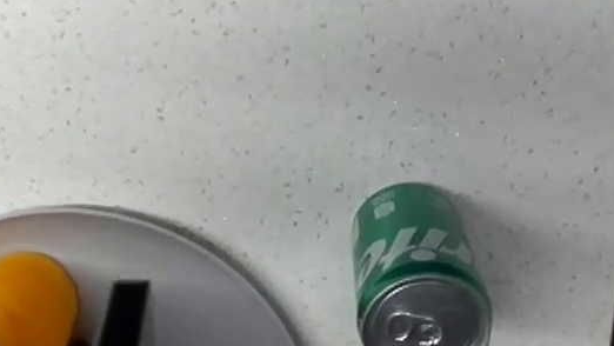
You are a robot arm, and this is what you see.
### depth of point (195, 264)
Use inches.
18.0 inches

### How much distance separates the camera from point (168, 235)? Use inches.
17.7 inches

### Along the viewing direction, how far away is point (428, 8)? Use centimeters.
42.1 centimeters

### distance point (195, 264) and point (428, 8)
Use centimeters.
17.7 centimeters

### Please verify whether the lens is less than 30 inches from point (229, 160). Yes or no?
yes

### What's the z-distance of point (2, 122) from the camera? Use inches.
17.2 inches

